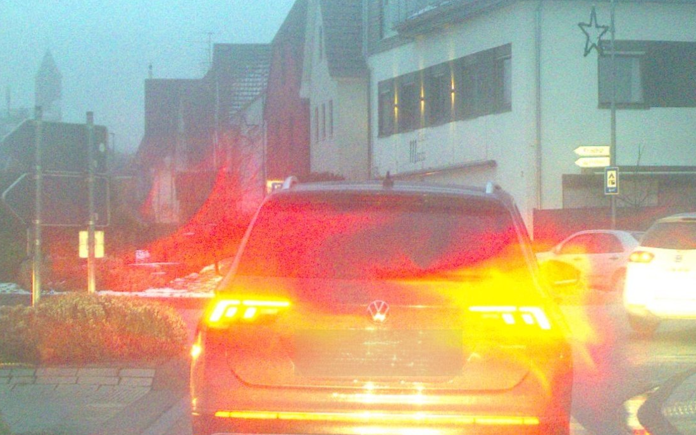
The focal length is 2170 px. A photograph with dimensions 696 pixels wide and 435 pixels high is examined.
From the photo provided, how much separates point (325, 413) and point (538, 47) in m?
46.0

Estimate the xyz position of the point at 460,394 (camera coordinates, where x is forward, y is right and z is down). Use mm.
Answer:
(9540, 496, 776)

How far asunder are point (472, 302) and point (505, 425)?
553 mm

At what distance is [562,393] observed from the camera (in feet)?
31.0

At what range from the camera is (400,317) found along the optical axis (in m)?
9.56

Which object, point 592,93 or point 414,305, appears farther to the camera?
point 592,93

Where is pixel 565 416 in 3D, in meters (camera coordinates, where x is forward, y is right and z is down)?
(9.48, 0.96, 0.87)

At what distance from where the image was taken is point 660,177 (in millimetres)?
54922

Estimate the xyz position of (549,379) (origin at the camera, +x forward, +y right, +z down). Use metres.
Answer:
(9.56, 0.89, 0.71)

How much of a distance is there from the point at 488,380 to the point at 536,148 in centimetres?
4578

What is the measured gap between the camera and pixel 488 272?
9.55 m

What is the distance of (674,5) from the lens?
55201mm

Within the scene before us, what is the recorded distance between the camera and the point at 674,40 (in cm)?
5519

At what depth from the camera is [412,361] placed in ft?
31.3

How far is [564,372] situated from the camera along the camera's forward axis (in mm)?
9579

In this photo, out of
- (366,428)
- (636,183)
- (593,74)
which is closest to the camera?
(366,428)

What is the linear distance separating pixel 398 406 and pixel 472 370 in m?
0.36

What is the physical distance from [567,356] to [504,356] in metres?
0.33

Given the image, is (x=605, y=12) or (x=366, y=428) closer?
(x=366, y=428)

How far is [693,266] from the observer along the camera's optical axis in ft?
79.8

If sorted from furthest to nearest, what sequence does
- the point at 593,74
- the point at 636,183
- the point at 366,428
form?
the point at 593,74 > the point at 636,183 > the point at 366,428

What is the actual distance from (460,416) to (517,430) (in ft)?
0.85
